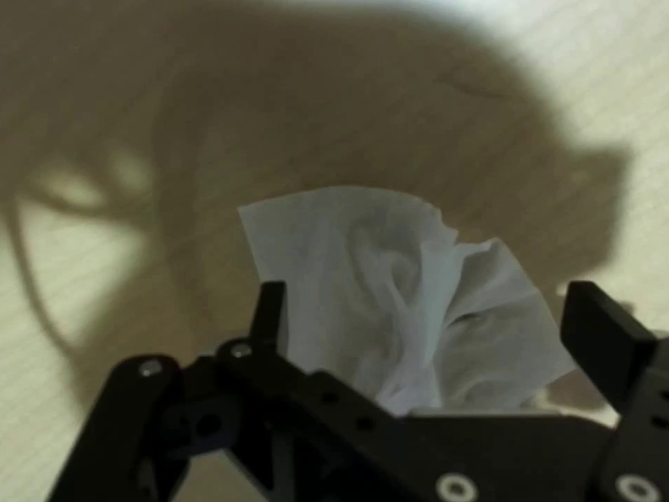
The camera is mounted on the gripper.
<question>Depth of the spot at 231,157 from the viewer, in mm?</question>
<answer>Approx. 179 mm</answer>
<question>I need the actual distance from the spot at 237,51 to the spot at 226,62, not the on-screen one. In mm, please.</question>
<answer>Approx. 5 mm</answer>
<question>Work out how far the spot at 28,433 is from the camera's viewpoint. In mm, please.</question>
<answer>Approx. 222 mm</answer>
